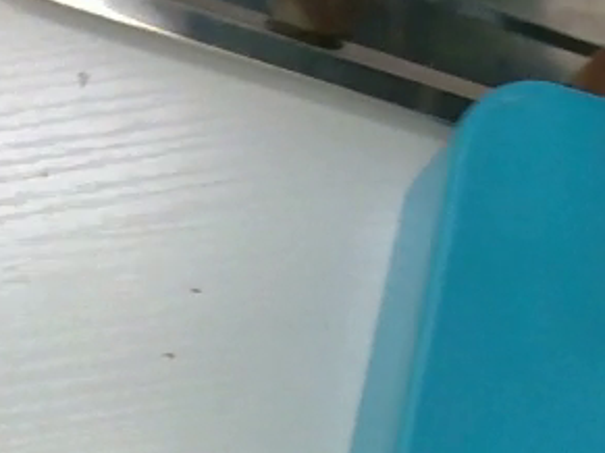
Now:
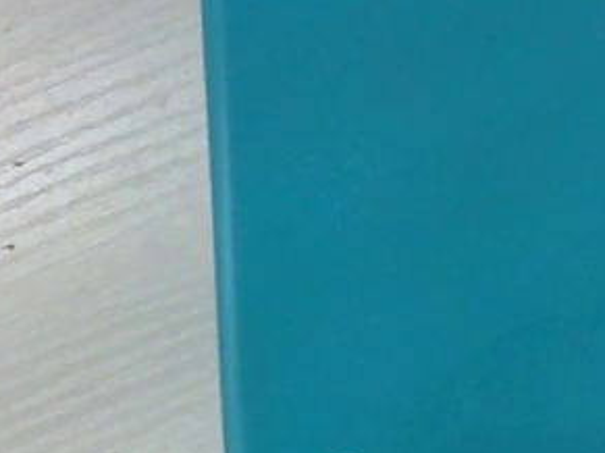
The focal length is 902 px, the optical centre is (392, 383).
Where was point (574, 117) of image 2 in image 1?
out of view
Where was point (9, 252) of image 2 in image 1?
[169, 360]
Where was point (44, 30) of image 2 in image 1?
[249, 192]
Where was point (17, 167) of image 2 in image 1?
[196, 294]
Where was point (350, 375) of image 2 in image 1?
out of view
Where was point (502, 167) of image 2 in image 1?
out of view
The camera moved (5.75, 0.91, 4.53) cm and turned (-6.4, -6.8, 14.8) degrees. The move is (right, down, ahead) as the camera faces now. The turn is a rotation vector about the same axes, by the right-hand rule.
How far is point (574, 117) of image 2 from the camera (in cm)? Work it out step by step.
Same point in image 1: out of view, so can't triangulate
Depth: about 17.1 cm
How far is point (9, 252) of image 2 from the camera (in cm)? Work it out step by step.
Same point in image 1: (169, 360)
Lens distortion: small
Without the rotation = (169, 360) rotated by (6.4, 6.8, -14.8) degrees = (267, 305)
Disparity in x = 267 - 9 = 258 px
Pixels from centre = 267 - 392 = -125 px
Depth = (focal length * move right - pixels from centre * move ahead) / disparity = (902 * 5.75 - (-125) * 4.53) / 258 = (5186.5 - (-566.25)) / 258 = 5752.75 / 258 = 22.3 cm
